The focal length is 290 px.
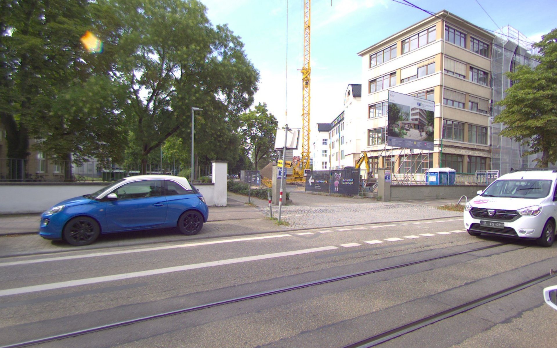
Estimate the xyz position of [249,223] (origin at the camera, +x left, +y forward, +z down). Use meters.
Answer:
(0.95, 8.65, 1.39)

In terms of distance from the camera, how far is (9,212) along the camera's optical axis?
9.08m

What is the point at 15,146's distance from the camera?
17.5 metres

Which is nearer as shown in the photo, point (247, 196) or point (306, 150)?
point (247, 196)

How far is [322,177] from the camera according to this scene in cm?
2343

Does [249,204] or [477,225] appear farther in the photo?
[249,204]

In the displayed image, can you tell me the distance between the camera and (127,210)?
6.55m

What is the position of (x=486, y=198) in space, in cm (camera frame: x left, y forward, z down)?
(-564, 782, 58)

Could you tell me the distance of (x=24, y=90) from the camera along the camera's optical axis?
15164 millimetres

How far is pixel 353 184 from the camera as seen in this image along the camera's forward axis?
1981 centimetres

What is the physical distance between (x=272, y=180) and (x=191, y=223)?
6.95 metres

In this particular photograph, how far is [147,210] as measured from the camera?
679cm

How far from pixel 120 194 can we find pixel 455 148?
4059cm

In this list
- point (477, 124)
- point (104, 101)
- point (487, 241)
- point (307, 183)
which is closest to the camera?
point (487, 241)

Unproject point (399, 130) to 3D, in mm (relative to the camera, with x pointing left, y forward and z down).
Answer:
(-7992, 19228, -2978)

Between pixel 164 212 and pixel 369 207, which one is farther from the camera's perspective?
pixel 369 207

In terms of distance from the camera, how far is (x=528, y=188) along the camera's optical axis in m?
8.60

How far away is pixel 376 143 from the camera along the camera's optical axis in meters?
43.7

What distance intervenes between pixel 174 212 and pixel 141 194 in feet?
2.86

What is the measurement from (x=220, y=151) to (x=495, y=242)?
17069mm

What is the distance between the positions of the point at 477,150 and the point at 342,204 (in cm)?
3618

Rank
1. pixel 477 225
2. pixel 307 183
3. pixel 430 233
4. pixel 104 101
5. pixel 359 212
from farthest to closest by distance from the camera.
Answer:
pixel 307 183
pixel 104 101
pixel 359 212
pixel 477 225
pixel 430 233

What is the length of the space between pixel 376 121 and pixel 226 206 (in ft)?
122
